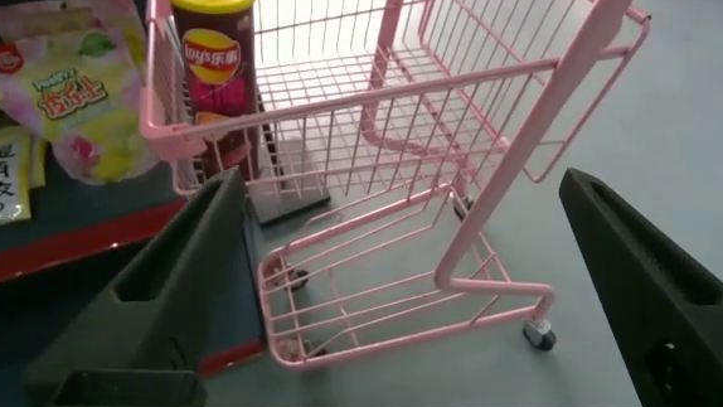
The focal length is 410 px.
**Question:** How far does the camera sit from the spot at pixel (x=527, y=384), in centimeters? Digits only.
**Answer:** 95.6

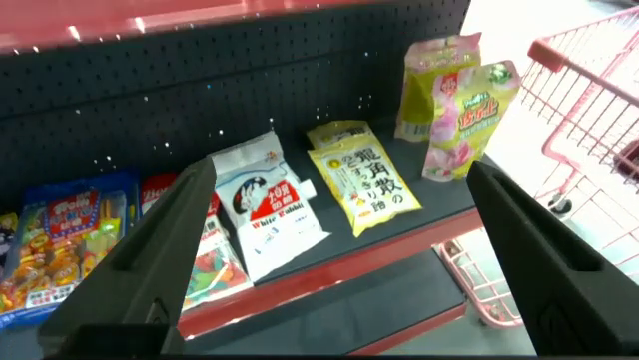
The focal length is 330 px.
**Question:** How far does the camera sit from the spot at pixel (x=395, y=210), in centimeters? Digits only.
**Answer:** 54.1

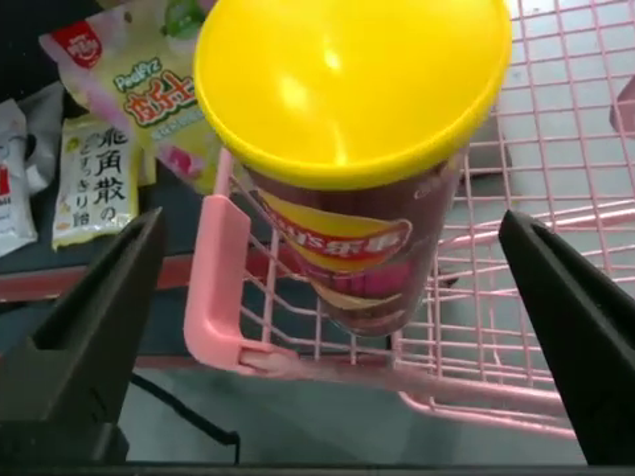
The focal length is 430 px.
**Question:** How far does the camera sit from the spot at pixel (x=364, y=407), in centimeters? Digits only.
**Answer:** 83.3

